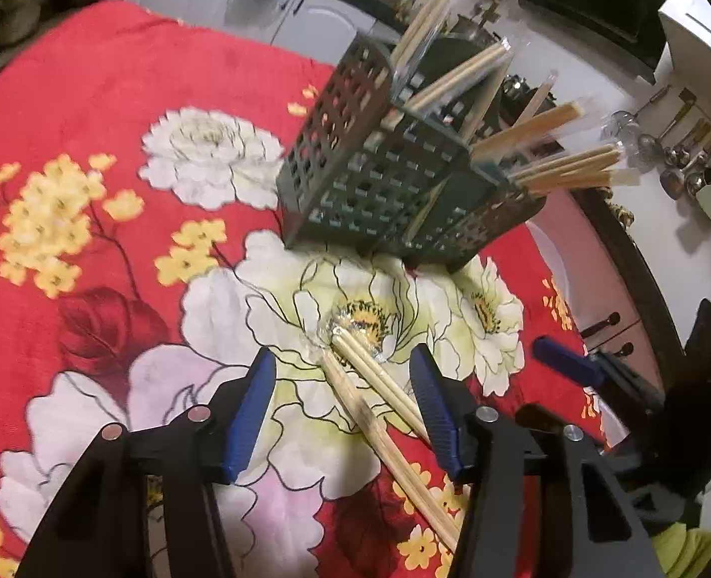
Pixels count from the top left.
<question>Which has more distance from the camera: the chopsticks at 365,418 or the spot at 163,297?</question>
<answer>the chopsticks at 365,418</answer>
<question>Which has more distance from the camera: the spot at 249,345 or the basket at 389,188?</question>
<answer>the basket at 389,188</answer>
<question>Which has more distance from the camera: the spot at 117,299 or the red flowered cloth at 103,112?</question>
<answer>the red flowered cloth at 103,112</answer>
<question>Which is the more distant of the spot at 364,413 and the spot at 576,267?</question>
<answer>the spot at 576,267</answer>
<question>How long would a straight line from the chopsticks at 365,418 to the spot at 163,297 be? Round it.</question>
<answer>11 centimeters</answer>
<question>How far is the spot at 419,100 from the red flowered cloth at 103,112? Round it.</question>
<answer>23 centimeters</answer>
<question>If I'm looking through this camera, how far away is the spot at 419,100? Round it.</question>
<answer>17 centimeters</answer>
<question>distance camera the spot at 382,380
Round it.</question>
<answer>17 centimeters</answer>
